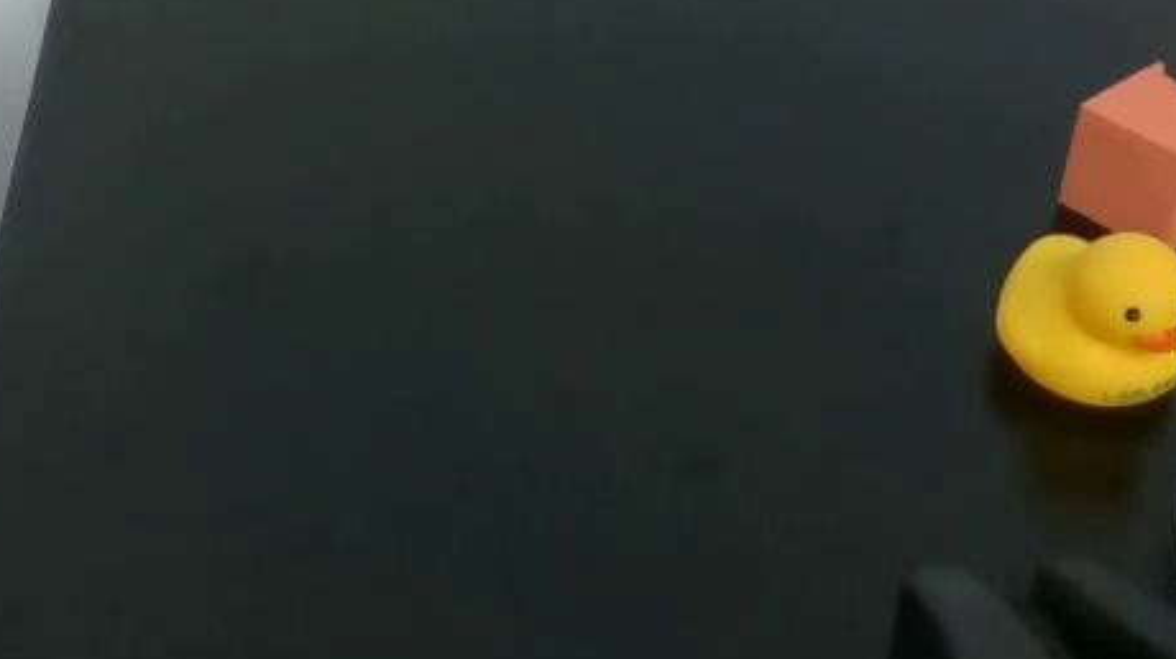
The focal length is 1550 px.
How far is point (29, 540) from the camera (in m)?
0.423
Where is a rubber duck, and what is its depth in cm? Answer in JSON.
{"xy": [1090, 312], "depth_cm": 43.1}
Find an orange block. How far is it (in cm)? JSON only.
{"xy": [1146, 167], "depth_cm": 48.1}
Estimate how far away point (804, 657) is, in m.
0.377
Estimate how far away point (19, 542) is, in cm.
42.3
